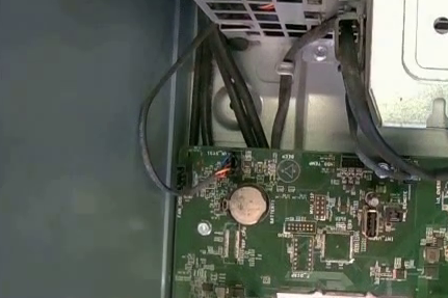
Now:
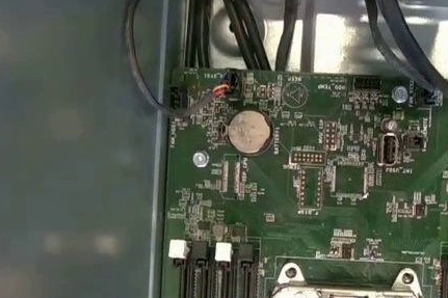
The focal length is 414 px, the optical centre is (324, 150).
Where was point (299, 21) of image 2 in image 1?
[293, 98]
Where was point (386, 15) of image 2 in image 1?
[363, 130]
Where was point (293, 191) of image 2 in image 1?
[287, 257]
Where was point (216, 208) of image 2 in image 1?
[218, 271]
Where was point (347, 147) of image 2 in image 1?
[335, 218]
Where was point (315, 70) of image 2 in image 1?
[307, 144]
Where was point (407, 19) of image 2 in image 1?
hidden
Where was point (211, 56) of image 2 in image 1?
[213, 130]
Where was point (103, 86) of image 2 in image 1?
[121, 186]
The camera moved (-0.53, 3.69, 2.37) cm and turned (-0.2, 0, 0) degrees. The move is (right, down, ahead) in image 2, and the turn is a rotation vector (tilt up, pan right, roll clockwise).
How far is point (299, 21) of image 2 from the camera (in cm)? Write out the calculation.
Match in image 1: (293, 98)
Lens distortion: small
Without the rotation = (293, 98) rotated by (0.2, 0, 0) degrees = (293, 97)
Shift in y = 97 - 21 = 76 px
Pixels from centre = 97 - 150 = -53 px
Depth = (focal length * move down - pixels from centre * move ahead) / shift = (414 * 3.69 - (-53) * 2.37) / 76 = (1527.66 - (-125.61)) / 76 = 1653.27 / 76 = 21.8 cm
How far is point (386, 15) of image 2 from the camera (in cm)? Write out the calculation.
Match in image 1: (363, 130)
Lens distortion: small
Without the rotation = (363, 130) rotated by (0.2, 0, 0) degrees = (363, 129)
Shift in y = 129 - 15 = 114 px
Pixels from centre = 129 - 150 = -21 px
Depth = (focal length * move down - pixels from centre * move ahead) / shift = (414 * 3.69 - (-21) * 2.37) / 114 = (1527.66 - (-49.77)) / 114 = 1577.43 / 114 = 13.8 cm
